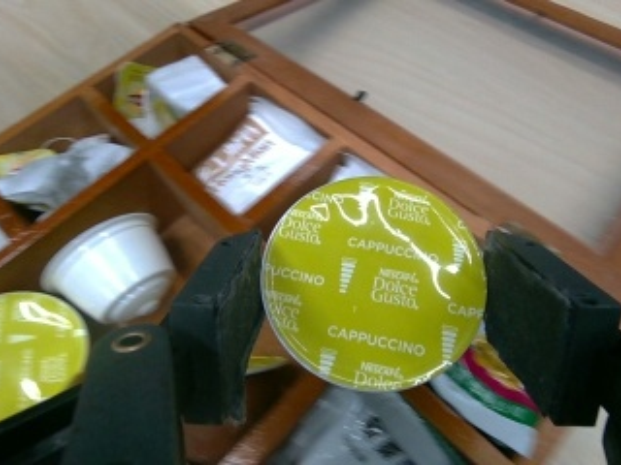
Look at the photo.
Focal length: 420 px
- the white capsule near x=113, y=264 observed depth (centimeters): 17.7
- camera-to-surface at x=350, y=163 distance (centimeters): 18.2
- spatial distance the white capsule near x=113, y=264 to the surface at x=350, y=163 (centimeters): 10.7
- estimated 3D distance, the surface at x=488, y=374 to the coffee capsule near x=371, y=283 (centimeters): 7.5
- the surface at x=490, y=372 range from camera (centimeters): 13.5
